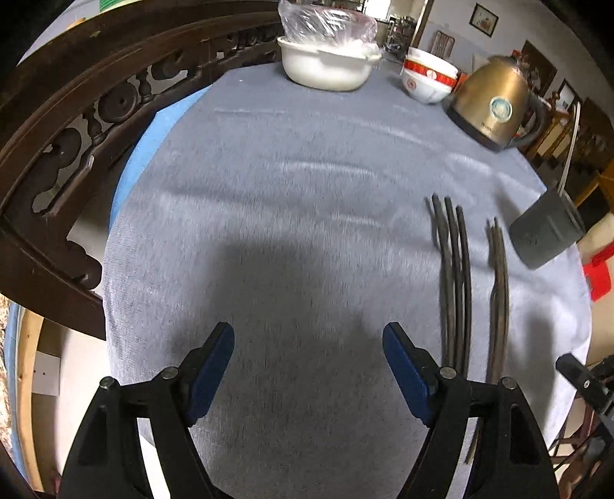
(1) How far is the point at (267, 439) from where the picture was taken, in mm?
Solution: Approx. 114 millimetres
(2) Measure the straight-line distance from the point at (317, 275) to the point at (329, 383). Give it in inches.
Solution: Approx. 2.9 inches
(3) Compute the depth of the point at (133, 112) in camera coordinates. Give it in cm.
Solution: Approx. 20.9 centimetres
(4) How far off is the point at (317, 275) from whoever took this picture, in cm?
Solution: Approx. 16.7 centimetres
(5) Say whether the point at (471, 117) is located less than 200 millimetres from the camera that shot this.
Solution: No
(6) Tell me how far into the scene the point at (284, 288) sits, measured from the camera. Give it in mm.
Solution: Approx. 160 millimetres
